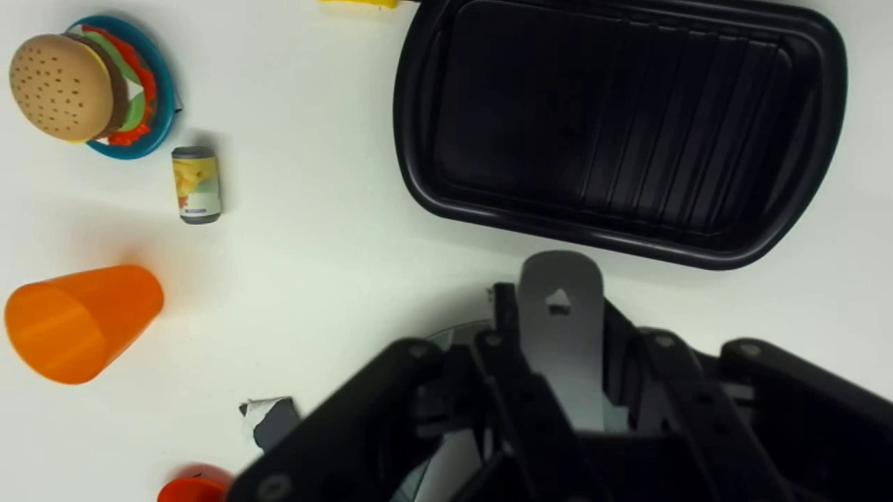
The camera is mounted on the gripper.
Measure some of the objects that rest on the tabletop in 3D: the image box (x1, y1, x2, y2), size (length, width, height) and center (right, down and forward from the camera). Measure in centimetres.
- small yellow can: [172, 146, 222, 225], [5.5, 2.5, 2.9], [-18.5, -5.2, 39.2] cm

